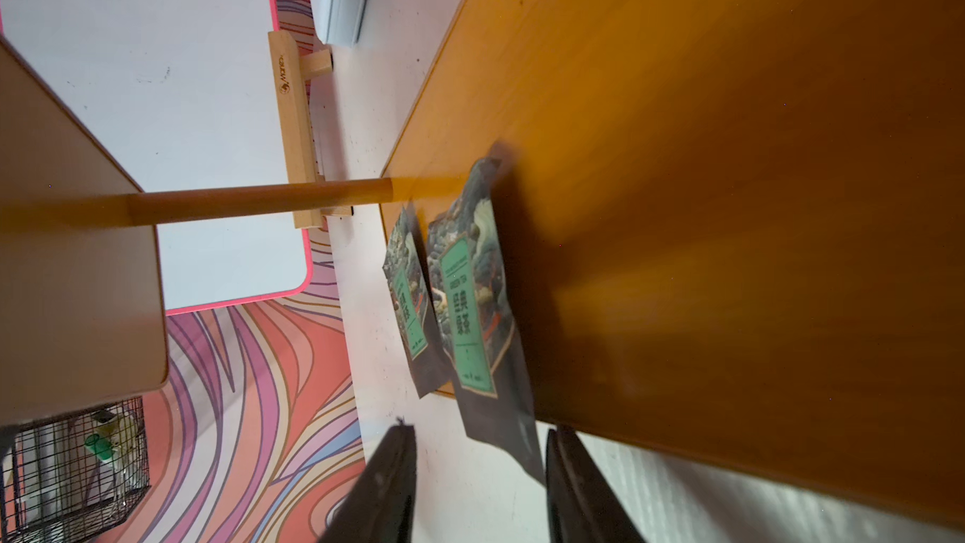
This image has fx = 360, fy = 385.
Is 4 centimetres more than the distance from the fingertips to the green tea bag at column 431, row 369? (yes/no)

No.

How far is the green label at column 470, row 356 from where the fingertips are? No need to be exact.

Something like 3 centimetres.

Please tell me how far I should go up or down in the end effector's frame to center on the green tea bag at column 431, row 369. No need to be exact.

It's 5 centimetres down.

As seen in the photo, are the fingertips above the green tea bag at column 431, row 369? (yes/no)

No.

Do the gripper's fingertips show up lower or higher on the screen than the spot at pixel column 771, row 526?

In the image, the gripper's fingertips appear higher than the spot at pixel column 771, row 526.

